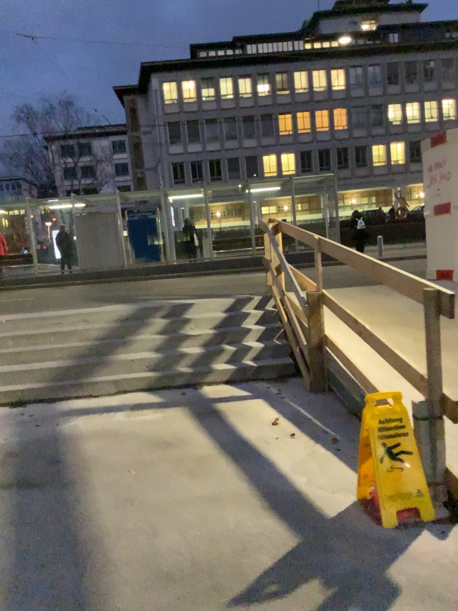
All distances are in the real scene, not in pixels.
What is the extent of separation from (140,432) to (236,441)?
0.89m

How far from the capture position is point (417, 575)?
6.91ft

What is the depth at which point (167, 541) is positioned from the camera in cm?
252

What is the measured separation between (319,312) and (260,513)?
2.47 m

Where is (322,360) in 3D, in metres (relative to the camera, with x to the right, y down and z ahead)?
(0.91, 0.60, 4.88)

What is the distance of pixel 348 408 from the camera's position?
14.1ft

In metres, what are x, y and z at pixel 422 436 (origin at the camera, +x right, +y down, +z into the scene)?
(1.02, 0.73, 2.66)

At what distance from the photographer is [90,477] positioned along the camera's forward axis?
341 cm

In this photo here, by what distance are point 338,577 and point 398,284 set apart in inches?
62.5

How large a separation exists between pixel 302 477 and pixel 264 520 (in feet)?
1.83

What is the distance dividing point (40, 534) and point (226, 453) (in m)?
1.37

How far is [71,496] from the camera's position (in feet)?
10.3

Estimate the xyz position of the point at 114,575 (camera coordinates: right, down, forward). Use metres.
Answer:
(-0.51, 1.25, 2.29)

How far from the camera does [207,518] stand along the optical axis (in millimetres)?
2727

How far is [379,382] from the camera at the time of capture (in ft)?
13.3

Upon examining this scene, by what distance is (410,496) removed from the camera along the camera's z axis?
252cm

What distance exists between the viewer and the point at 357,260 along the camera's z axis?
3.52 metres
